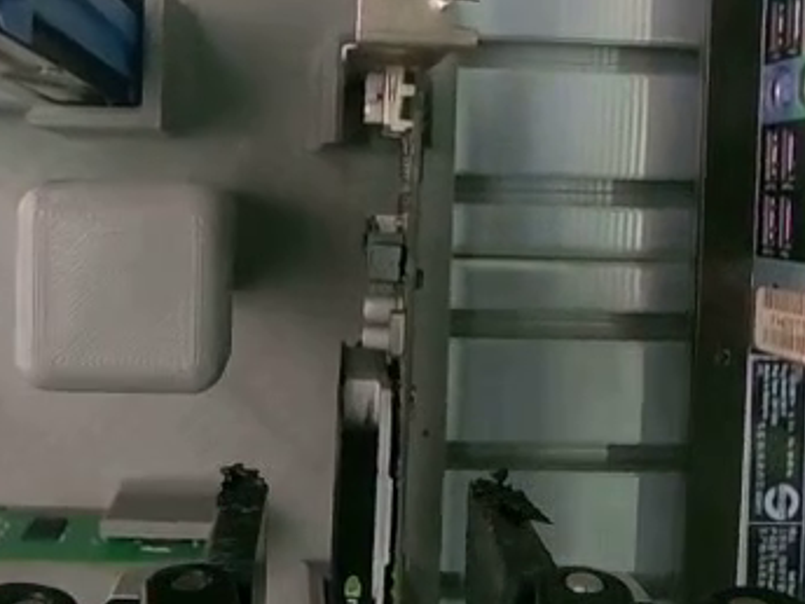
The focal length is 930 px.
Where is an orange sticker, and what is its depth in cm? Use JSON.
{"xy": [794, 321], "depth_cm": 23.6}
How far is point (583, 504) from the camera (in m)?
0.28
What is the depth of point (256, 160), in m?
0.27
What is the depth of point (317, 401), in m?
0.27
